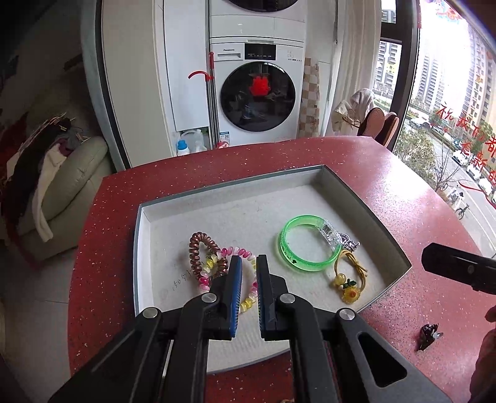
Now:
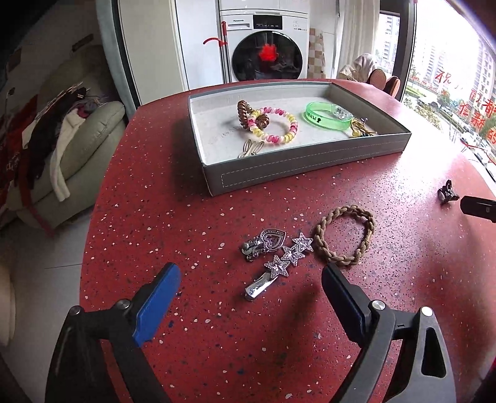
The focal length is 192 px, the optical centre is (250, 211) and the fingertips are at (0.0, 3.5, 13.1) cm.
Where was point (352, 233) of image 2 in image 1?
out of view
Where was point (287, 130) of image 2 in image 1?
[248, 287]
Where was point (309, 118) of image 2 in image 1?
[283, 255]
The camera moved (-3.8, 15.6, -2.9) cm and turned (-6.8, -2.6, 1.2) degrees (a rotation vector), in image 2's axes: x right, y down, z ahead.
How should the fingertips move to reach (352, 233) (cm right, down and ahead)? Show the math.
In image 1: out of view, so can't triangulate
Depth ≈ 14.1 cm
Right of the camera ≈ 8.4 cm
Down from the camera ≈ 1.8 cm
Offset = (right, down, depth) - fingertips = (8.4, 1.8, 14.1) - (0.0, 3.5, 13.1) = (8.4, -1.7, 1.0) cm
Between the fingers? no
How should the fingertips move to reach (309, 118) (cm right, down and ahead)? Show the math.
In image 1: (283, 255)
Lens distortion: too large to triangulate
Depth ≈ 24.4 cm
Right of the camera ≈ 8.6 cm
Down from the camera ≈ -13.5 cm
Offset = (right, down, depth) - fingertips = (8.6, -13.5, 24.4) - (0.0, 3.5, 13.1) = (8.6, -17.0, 11.3) cm
Between the fingers? no
